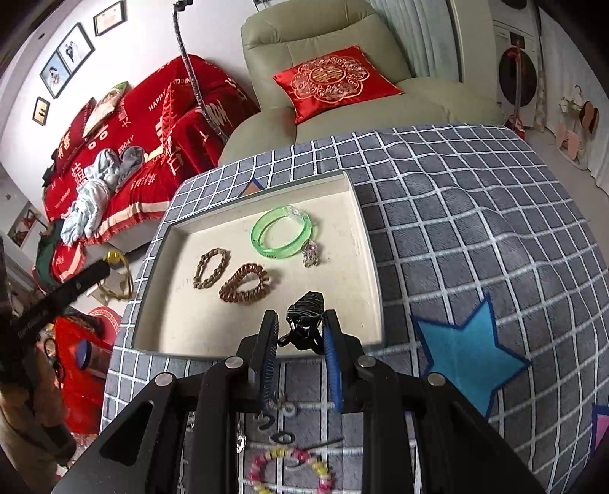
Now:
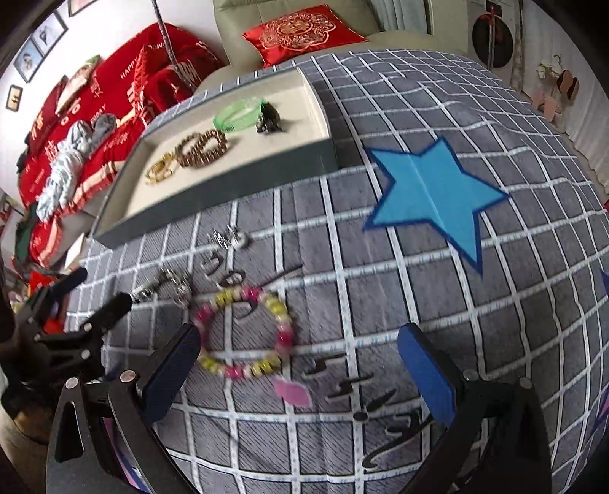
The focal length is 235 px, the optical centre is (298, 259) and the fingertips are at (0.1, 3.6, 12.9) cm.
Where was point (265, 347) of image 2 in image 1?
[308, 487]
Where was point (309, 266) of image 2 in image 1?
[348, 440]
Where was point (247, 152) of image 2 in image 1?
[291, 295]
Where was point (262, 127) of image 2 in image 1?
[305, 261]
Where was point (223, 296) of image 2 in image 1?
[276, 451]
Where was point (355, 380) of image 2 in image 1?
out of view
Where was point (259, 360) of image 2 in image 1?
out of view
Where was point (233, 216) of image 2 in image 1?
[282, 378]
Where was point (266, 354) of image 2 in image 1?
[309, 492]
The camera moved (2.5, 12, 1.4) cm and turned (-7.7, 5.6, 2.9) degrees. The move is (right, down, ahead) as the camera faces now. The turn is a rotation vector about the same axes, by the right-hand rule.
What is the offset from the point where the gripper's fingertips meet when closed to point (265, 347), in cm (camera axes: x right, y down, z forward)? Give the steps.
In image 1: (308, 487)
Lens distortion: too large to triangulate
Depth ≈ 13.7 cm
Right of the camera ≈ -2.0 cm
Down from the camera ≈ 5.4 cm
From the fingertips = (right, down, depth) - fingertips = (-2.0, 5.4, 13.7) - (0.1, 3.6, 12.9) = (-2.1, 1.8, 0.8) cm
Between the fingers? no
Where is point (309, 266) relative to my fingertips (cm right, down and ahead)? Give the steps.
In image 1: (348, 440)
Lens distortion: too large to triangulate
Depth ≈ 15.2 cm
Right of the camera = (x - centre x) * depth / focal length = (309 - 298) * 15.2 / 235 = 0.7 cm
Down from the camera = (y - centre y) * depth / focal length = (266 - 259) * 15.2 / 235 = 0.5 cm
From the fingertips = (right, down, depth) - fingertips = (0.7, 0.5, 15.2) - (0.1, 3.6, 12.9) = (0.6, -3.1, 2.3) cm
Between the fingers? no
